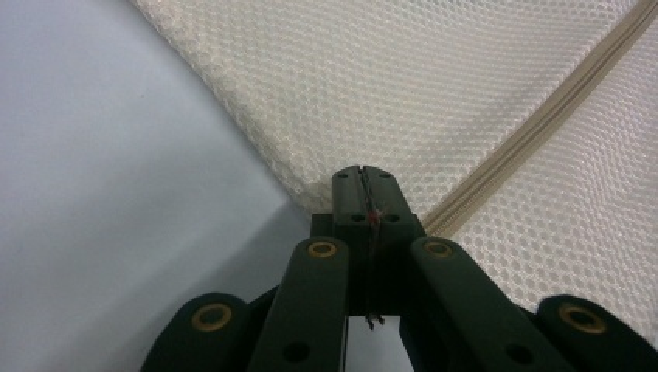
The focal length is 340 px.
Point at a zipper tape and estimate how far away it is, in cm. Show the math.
Position in the image: (543, 123)
Opposite edges: (537, 111), (555, 129)
Span in the image = √((555 − 537)² + (129 − 111)²) = 25 px
Physical span ≈ 1.0 cm
Distance = focal length × physical span ÷ span in the image = 340 × 1.0 ÷ 25 = 13.6 cm
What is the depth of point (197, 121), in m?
0.114
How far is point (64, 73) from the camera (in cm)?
11.1
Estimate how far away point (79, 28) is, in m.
0.117
